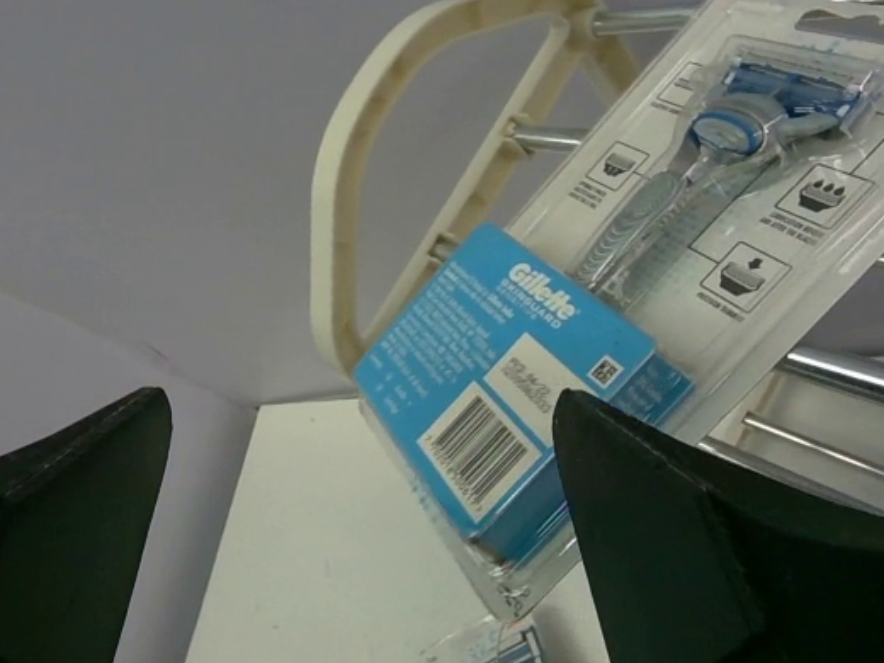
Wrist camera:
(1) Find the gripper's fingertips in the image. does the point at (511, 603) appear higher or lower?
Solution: Lower
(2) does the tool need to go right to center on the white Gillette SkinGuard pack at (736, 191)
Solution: Yes
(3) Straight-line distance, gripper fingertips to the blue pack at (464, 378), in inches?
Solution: 2.3
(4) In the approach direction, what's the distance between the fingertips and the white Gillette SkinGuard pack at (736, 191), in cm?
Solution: 6.6
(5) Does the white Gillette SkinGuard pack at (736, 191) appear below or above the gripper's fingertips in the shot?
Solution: Above
